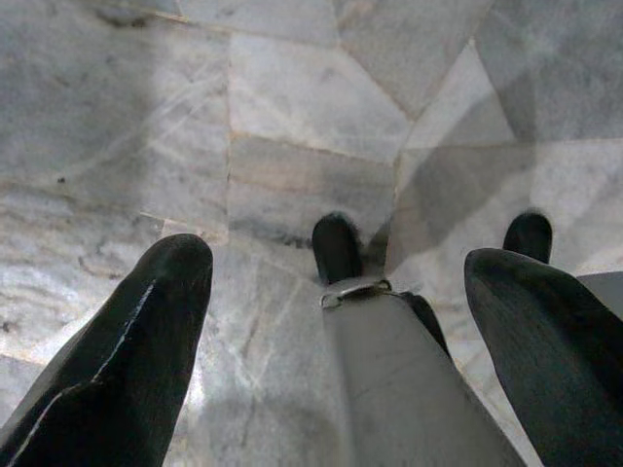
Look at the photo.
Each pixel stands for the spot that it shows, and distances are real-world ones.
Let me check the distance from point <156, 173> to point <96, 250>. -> 169 mm
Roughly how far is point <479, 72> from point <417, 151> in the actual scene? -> 153 mm
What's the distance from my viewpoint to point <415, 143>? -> 633 mm
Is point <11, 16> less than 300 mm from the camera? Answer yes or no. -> No
